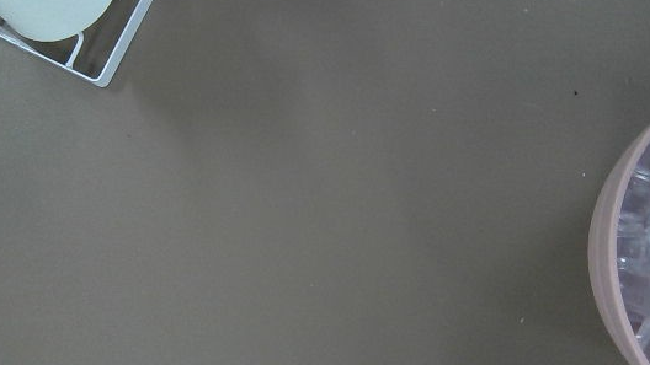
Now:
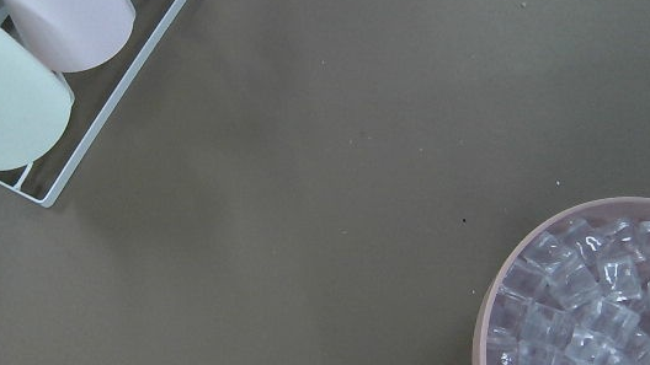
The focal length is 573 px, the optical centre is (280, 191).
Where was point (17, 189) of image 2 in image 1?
[70, 68]
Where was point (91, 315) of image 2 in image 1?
[157, 201]
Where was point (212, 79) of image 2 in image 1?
out of view
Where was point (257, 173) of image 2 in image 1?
[332, 43]
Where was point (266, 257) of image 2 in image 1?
[344, 138]
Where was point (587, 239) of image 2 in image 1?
out of view
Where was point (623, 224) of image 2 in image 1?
out of view
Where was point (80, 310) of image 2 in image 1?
[145, 196]
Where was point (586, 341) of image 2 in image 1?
out of view
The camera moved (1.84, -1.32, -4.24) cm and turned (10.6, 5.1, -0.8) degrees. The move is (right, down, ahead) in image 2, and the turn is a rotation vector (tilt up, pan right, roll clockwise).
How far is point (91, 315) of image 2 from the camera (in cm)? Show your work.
In image 1: (157, 201)
Lens distortion: small
Without the rotation = (157, 201) rotated by (-10.6, -5.1, 0.8) degrees = (98, 308)
Shift in x = 98 − 91 = 7 px, too small to triangulate
Depth ≈ 41.4 cm
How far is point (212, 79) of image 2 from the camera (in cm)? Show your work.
In image 1: out of view, so can't triangulate
Depth ≈ 47.0 cm
